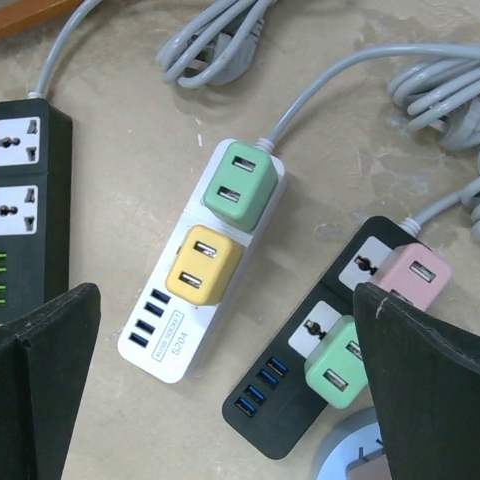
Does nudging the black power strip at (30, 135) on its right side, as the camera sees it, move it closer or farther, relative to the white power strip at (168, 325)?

farther

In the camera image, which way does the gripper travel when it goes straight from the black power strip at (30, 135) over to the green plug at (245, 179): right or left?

right

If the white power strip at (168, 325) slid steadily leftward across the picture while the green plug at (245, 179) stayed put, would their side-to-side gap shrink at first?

no

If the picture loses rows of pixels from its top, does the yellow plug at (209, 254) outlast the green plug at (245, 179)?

yes

